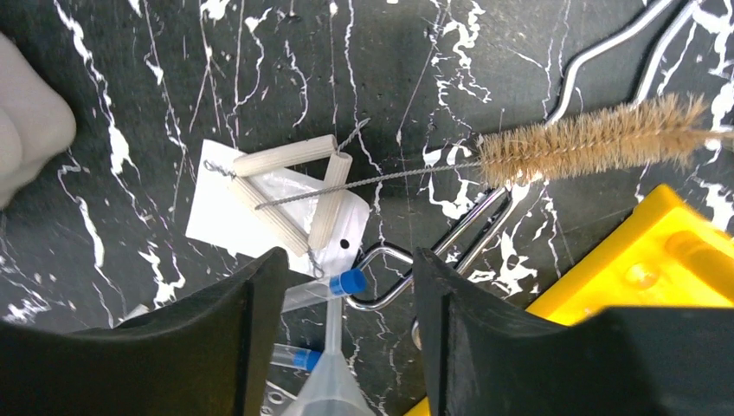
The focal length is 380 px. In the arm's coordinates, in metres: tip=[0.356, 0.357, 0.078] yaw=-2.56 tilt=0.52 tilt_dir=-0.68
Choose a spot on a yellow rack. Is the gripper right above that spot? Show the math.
Yellow rack: pixel (666, 251)
Going straight down, the gripper lands at: (369, 208)
Gap right in the image ≈ 0.144 m
Gap up in the image ≈ -0.011 m
Image right, in the arm's axes = (cos(yaw), sin(yaw)) = (cos(-2.56), sin(-2.56)) = (-0.836, -0.549)
Image up, in the arm's axes = (-sin(yaw), cos(yaw)) = (0.549, -0.836)
Move = gap right × image right + gap up × image up = 0.144 × (-0.836, -0.549) + (-0.011) × (0.549, -0.836) = (-0.126, -0.070) m
Goal = tip + move = (0.356, 0.357) + (-0.126, -0.070) = (0.230, 0.287) m
Length of the move = √((-0.126)² + (-0.070)²) = 0.144 m
Lined up (within 0.02 m)? 0.144 ≥ 0.02, so no
